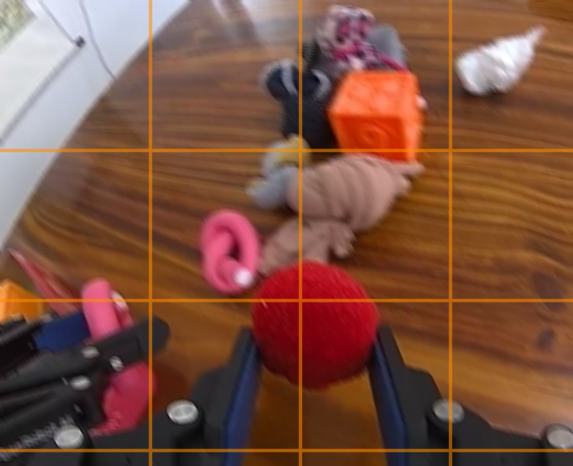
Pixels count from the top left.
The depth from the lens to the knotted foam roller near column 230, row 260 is 0.253m.
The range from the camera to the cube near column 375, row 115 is 0.224m.
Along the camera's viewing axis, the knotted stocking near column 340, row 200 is 0.222m out.
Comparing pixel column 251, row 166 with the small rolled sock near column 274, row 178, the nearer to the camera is the small rolled sock near column 274, row 178.
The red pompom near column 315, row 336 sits 0.102m from the camera.
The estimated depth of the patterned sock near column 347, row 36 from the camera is 0.251m.
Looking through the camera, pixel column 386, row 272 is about 0.225m away.
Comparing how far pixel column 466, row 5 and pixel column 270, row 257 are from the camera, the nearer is pixel column 270, row 257.
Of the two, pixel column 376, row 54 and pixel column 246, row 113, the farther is pixel column 246, row 113.
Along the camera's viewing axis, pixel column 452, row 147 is 0.249m out.
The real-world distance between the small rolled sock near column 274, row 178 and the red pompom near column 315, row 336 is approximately 0.164m.
